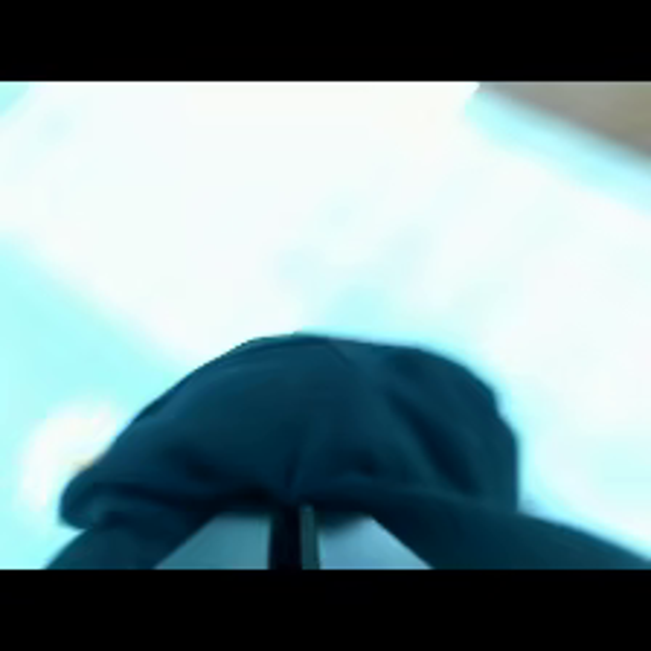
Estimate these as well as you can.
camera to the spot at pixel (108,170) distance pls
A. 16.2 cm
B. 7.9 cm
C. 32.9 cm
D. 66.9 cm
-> D.
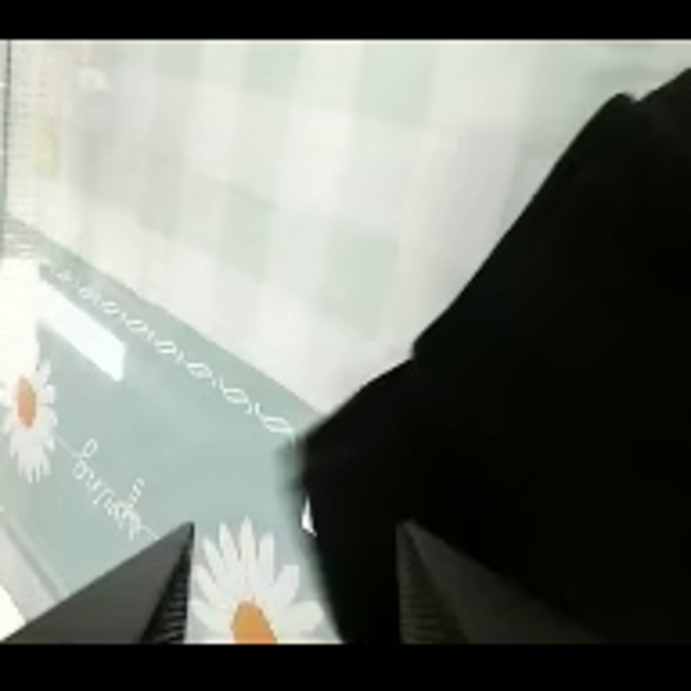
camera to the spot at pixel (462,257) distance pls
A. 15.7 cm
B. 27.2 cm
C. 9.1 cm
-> B.
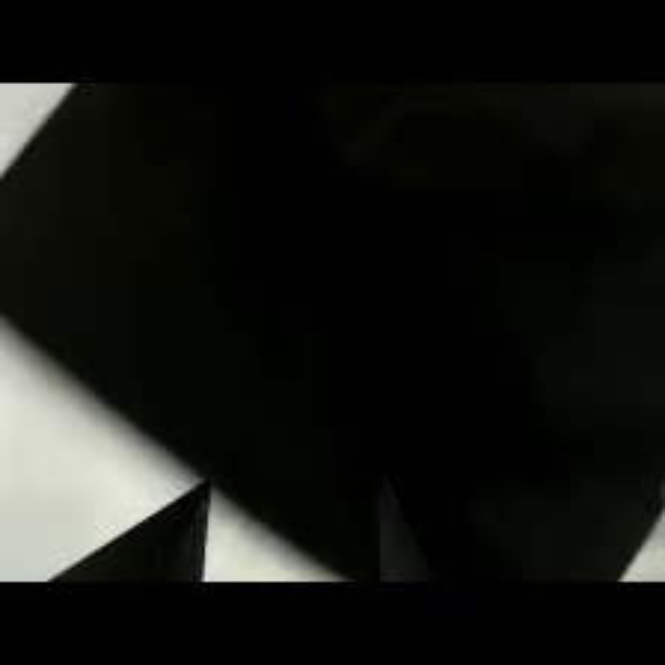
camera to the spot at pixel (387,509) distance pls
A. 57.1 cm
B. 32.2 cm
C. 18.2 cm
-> C.
